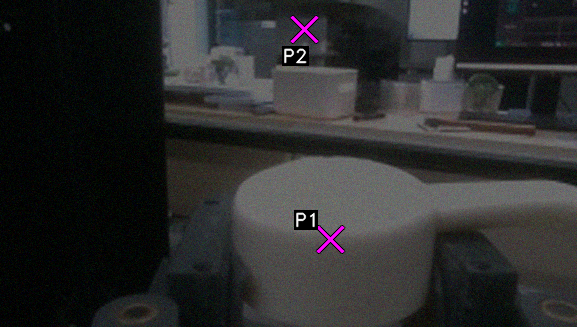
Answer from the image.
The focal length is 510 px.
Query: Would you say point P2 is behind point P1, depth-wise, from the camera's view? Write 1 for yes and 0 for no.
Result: 1
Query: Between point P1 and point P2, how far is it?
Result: 4.88 m.
